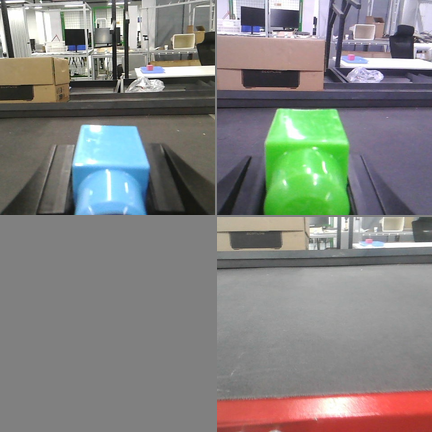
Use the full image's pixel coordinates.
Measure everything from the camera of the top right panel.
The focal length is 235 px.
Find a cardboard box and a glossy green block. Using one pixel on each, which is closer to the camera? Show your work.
Cardboard box: pixel (267, 61), depth ≈ 95.7 cm
Glossy green block: pixel (307, 138), depth ≈ 9.0 cm
Depths: 9.0 < 95.7
Closer: glossy green block
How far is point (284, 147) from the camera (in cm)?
8.9
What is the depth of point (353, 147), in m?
0.730
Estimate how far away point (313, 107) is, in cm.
101.9
